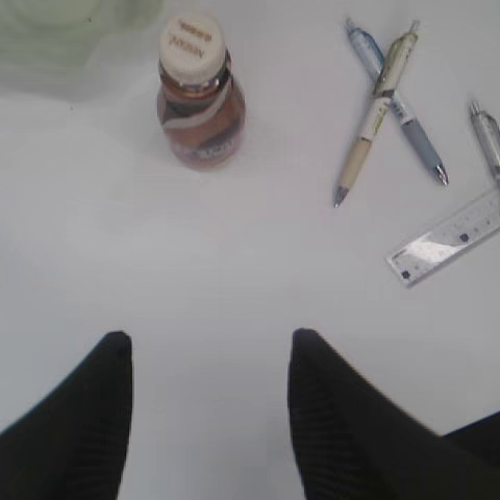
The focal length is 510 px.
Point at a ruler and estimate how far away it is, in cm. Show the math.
Location: (485, 216)
Edges: (458, 211), (478, 243)
Size in the image = √((478 − 458)² + (243 − 211)²) = 38 px
Physical size ≈ 2.7 cm
Depth = focal length × physical size / size in the image = 510 × 2.7 / 38 = 36.2 cm
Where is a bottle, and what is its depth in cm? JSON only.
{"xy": [201, 98], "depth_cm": 27.4}
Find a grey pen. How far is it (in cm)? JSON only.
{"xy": [363, 42], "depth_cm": 39.6}
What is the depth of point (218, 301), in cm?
39.4
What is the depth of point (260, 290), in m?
0.393
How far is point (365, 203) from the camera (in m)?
0.394
